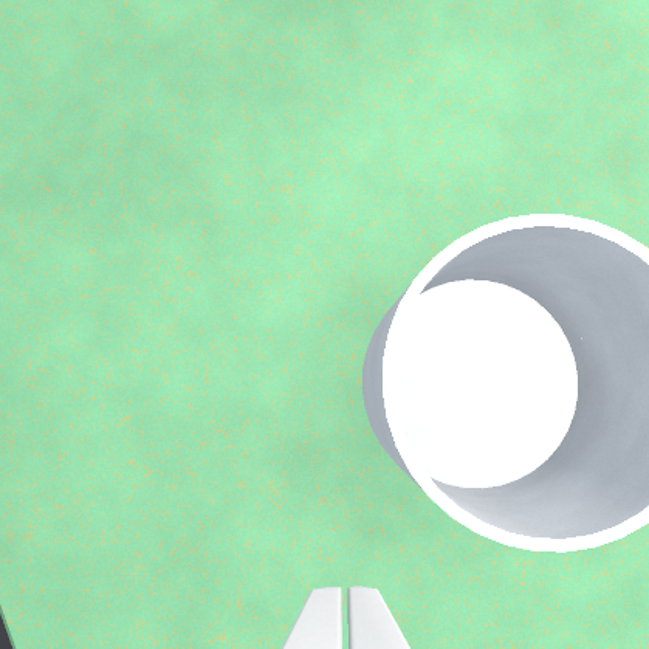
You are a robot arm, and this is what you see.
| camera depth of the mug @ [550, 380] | 28 cm. |
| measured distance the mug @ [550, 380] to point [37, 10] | 24 cm. |
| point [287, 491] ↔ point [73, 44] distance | 19 cm. |
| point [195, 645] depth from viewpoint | 28 cm. |
